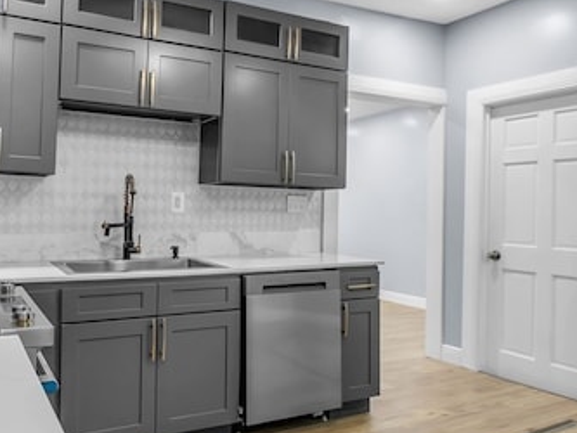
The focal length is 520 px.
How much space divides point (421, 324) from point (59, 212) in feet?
13.6

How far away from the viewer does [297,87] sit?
3289mm

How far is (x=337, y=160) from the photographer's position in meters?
3.49

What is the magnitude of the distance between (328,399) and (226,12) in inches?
89.7

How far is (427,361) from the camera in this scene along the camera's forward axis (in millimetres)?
4450

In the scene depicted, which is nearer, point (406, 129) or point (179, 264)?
point (179, 264)

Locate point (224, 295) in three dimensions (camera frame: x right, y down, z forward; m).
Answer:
(-0.34, 0.40, 2.65)

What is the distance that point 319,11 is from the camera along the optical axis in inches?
152

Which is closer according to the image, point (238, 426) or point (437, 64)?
point (238, 426)

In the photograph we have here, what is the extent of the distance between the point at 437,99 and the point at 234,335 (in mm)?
2759

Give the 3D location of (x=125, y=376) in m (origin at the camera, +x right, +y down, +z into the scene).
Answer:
(-0.77, 0.75, 2.34)

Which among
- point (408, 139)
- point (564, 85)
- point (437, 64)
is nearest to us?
point (564, 85)

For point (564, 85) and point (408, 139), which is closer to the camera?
point (564, 85)

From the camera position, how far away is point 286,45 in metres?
3.25

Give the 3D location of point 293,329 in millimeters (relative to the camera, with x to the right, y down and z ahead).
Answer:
(7, 614, 2873)

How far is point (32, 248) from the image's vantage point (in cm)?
267

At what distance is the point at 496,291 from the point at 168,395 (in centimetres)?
276

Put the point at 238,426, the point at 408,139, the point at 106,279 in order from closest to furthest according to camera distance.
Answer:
1. the point at 106,279
2. the point at 238,426
3. the point at 408,139

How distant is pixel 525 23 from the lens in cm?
405

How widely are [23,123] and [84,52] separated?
49cm

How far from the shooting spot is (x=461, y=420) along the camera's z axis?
127 inches

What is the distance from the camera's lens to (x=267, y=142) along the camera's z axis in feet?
10.4

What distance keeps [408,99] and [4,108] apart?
9.93 ft
